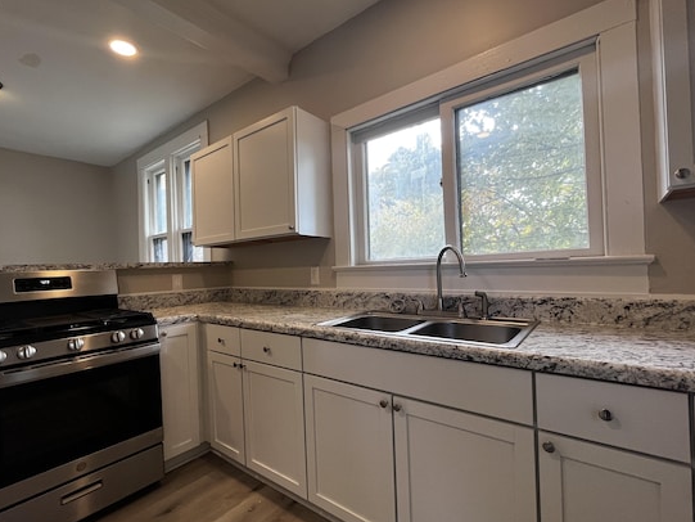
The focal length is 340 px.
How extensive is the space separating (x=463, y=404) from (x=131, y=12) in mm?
2478

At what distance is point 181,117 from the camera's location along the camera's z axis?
10.8 ft

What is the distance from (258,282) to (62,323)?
126cm

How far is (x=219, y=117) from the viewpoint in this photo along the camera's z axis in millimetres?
2943

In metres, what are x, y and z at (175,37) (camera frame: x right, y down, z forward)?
(-1.11, -1.43, 2.16)

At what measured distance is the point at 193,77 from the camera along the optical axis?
2.61 meters

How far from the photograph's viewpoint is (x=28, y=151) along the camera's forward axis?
391cm

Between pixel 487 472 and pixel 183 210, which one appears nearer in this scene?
pixel 487 472

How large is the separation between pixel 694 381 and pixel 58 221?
5.65 meters

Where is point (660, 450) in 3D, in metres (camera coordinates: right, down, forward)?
(0.70, 0.42, 0.79)

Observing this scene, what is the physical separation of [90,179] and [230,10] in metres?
3.79

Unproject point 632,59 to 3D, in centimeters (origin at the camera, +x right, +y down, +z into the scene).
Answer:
(100, -71, 126)

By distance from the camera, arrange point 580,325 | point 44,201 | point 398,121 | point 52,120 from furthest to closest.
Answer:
point 44,201 → point 52,120 → point 398,121 → point 580,325

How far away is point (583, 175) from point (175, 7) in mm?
2112

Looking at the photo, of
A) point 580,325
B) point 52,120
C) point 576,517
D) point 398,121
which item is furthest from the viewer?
point 52,120

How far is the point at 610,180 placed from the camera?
1.31 m

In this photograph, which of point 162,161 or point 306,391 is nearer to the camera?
point 306,391

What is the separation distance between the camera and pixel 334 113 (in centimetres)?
213

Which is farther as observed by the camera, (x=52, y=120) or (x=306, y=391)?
(x=52, y=120)

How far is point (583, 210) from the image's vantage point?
1.41 m

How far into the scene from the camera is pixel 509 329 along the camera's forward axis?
139 centimetres

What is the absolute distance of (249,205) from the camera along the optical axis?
7.10ft

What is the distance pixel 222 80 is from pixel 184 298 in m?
1.73
